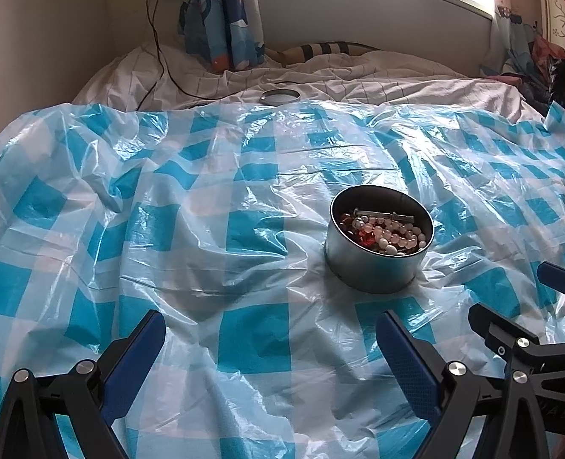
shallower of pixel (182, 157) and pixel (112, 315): Pixel (112, 315).
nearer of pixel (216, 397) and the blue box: Not visible.
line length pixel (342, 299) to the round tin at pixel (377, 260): 4 cm.
